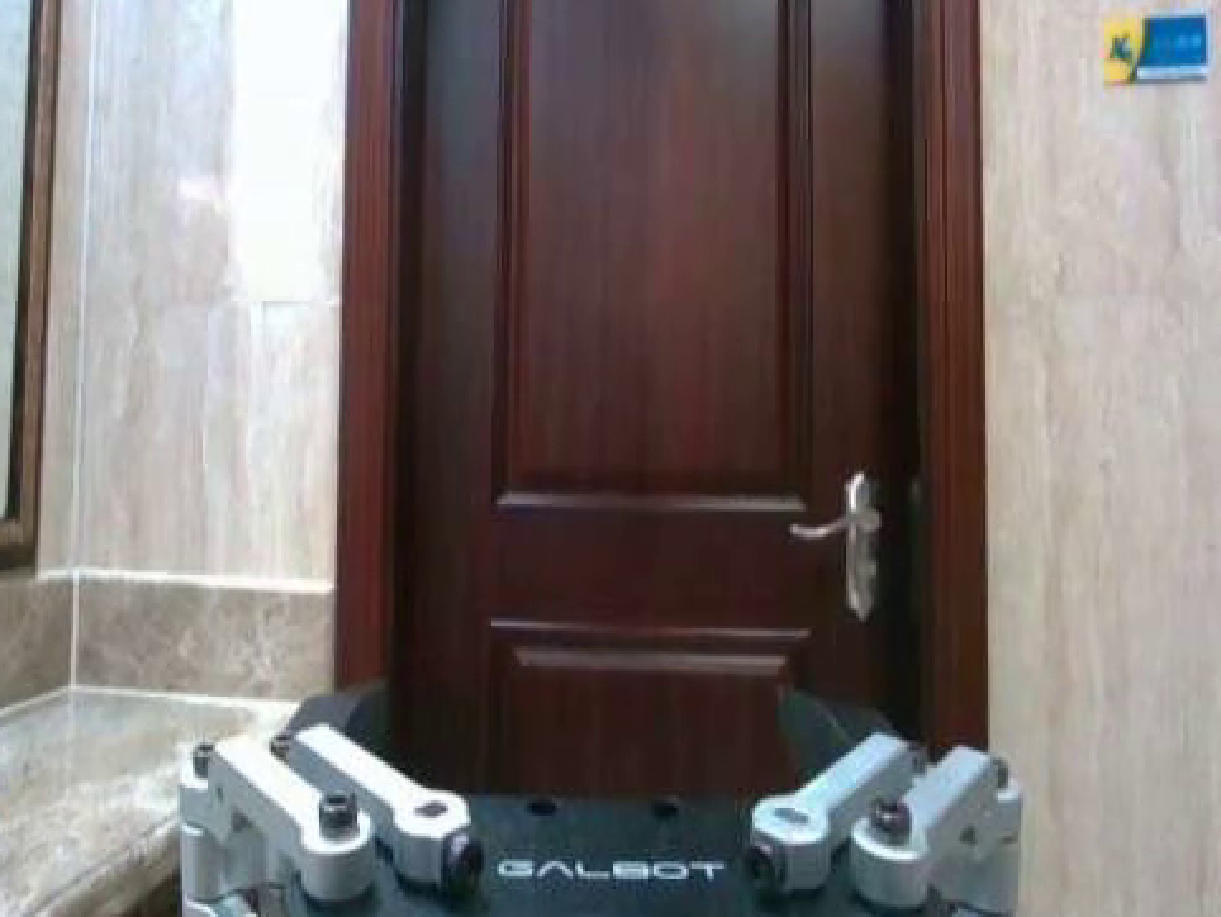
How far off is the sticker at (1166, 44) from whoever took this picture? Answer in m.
It's roughly 1.025 meters from the lens.
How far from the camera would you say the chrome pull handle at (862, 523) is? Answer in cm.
I'd estimate 109.2 centimeters.
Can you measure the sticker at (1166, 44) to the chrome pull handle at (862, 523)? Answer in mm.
The distance is about 583 millimeters.
